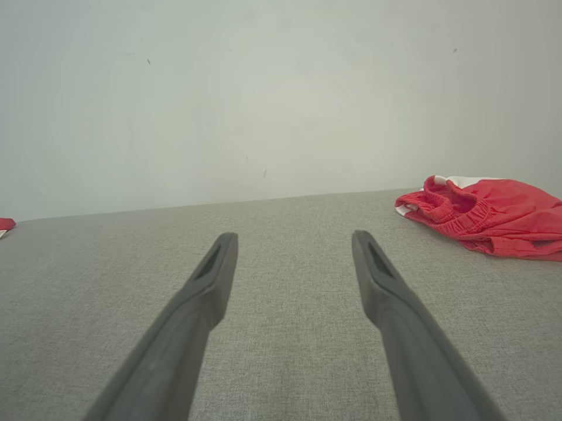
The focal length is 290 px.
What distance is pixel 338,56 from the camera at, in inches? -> 21.1 inches
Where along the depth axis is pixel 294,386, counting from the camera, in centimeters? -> 18.7 centimeters
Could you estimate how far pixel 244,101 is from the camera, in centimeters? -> 59.0 centimeters
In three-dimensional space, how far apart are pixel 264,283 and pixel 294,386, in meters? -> 0.107 meters
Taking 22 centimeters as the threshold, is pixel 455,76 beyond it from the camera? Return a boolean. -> true
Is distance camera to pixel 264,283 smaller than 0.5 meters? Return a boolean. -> true
